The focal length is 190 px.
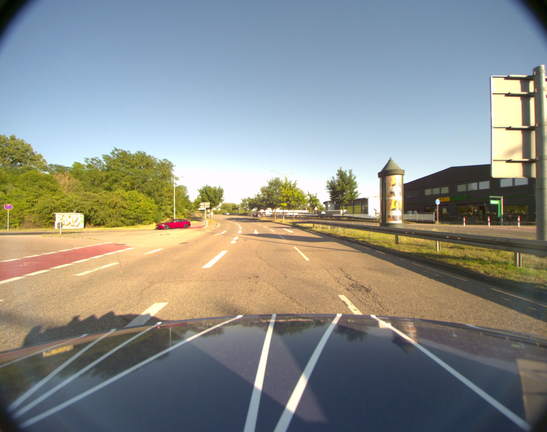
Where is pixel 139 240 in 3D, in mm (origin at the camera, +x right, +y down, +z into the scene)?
(-9748, 1639, 13860)

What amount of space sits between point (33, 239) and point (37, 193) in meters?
20.4

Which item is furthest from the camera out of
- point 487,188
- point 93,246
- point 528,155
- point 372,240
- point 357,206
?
point 357,206

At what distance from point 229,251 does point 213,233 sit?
1015cm

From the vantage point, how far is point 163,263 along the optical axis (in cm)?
727

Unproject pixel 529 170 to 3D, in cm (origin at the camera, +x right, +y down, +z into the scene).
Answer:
(756, -141, 569)

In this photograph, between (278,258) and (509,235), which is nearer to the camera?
(278,258)

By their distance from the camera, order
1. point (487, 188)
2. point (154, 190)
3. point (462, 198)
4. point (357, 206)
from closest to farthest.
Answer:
1. point (487, 188)
2. point (462, 198)
3. point (154, 190)
4. point (357, 206)

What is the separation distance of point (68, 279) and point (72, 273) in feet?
2.60

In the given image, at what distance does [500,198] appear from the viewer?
21831 millimetres

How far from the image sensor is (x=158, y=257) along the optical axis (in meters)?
8.37

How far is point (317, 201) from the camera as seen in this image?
48.3 meters

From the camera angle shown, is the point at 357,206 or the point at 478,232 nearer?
the point at 478,232

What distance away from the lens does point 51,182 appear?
97.0 ft

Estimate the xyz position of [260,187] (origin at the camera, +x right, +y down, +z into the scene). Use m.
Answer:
(-3.26, -7.00, 44.48)

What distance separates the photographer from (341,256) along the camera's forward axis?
7.51 m

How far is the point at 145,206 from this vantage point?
30.7 meters

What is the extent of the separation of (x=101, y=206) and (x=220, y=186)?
19.3 metres

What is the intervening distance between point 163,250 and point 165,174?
3751 cm

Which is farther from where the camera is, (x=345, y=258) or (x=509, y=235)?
(x=509, y=235)

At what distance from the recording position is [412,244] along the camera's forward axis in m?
8.81

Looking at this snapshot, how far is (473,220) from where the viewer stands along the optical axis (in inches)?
958

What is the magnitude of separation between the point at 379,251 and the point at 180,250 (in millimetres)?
9350
